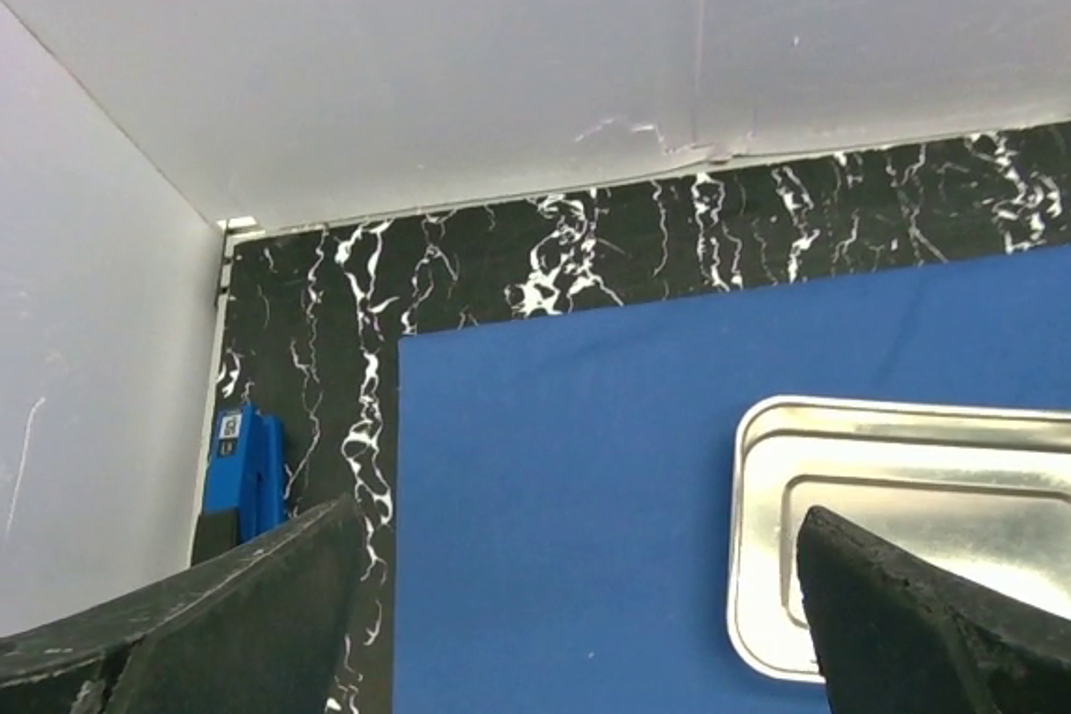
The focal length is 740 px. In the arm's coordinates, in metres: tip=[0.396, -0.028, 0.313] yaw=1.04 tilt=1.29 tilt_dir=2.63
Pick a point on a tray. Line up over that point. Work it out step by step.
Tray: at (1060, 509)
Spot straight below the gripper: (628, 673)
Gap right in the image ≈ 0.255 m
Gap up in the image ≈ 0.088 m
Image right, in the arm's axes = (cos(yaw), sin(yaw)) = (cos(1.04), sin(1.04)) = (0.506, 0.862)
Image up, in the arm's axes = (-sin(yaw), cos(yaw)) = (-0.862, 0.506)
Move = gap right × image right + gap up × image up = 0.255 × (0.506, 0.862) + 0.088 × (-0.862, 0.506) = (0.053, 0.264) m
Target = tip + move = (0.396, -0.028) + (0.053, 0.264) = (0.449, 0.236) m
Distance to move = √(0.053² + 0.264²) = 0.269 m
Already lined up (within 0.02 m)? 0.269 ≥ 0.02, so no
